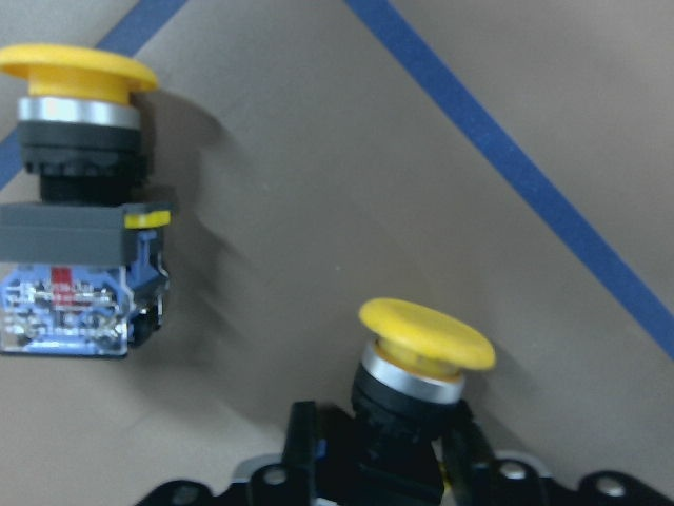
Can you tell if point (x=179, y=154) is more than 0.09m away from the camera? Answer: yes
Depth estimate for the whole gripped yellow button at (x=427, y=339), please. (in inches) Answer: 5.2in
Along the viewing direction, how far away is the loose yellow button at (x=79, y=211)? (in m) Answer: 0.126m
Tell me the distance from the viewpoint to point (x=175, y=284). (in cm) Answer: 15.5cm
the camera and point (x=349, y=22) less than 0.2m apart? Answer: yes
